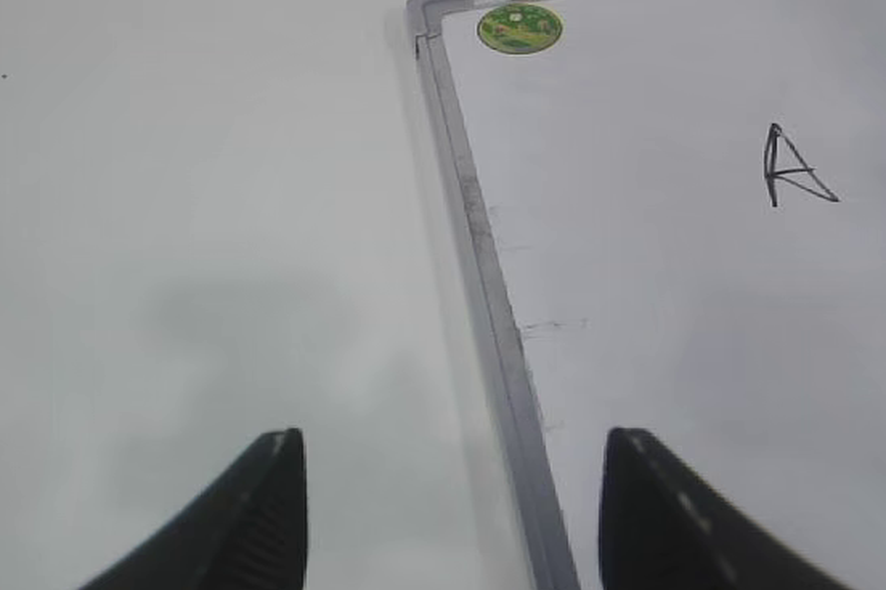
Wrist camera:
Fingertips to the round green sticker: how far? Tell me briefly.
The fingertips are 434 mm from the round green sticker.
